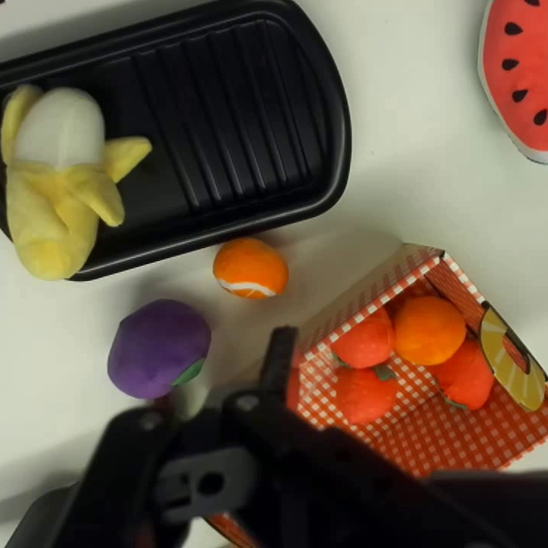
Q1. How far does the camera sit from the watermelon slice at pixel <526, 76>?
A) 0.37 metres B) 0.22 metres
A1. A

Q2. Is the width of the orange toy at pixel <429, 330> above 0.039 metres?
A) Yes B) No
A2. A

Q3. Edge to edge, how wide is the purple toy at pixel <158, 348>?
A) 0.08 metres B) 0.39 metres C) 0.04 metres D) 0.18 metres
A3. A

Q4. Which is further into the scene, the peeled toy banana at pixel <55, 183> or the basket at pixel <459, 441>?
A) the peeled toy banana B) the basket
A4. B

